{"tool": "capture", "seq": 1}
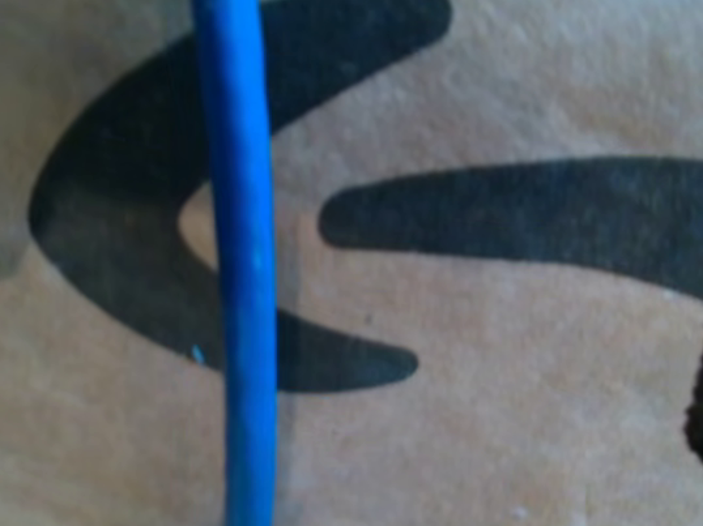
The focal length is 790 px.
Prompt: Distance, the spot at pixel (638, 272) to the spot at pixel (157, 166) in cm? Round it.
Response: 6

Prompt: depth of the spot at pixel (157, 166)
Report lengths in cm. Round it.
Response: 9

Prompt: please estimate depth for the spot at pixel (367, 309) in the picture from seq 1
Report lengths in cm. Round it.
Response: 10

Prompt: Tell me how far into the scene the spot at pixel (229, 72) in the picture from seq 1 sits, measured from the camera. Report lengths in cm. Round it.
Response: 8

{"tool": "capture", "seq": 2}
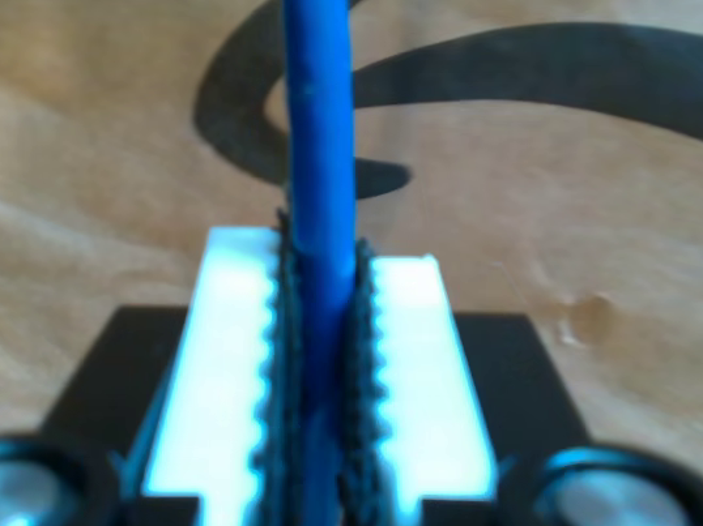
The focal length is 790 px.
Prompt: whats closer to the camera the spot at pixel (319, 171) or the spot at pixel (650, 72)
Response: spot at pixel (319, 171)

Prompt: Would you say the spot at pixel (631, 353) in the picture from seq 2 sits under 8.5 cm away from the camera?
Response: no

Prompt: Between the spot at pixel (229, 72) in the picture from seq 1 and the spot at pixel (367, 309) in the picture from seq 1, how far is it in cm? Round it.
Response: 4

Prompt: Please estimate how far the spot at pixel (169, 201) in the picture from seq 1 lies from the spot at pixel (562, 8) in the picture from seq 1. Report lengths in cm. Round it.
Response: 5

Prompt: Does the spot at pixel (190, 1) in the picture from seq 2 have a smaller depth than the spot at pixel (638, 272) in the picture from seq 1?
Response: no

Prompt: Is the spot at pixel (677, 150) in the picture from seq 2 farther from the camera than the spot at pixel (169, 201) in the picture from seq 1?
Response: yes

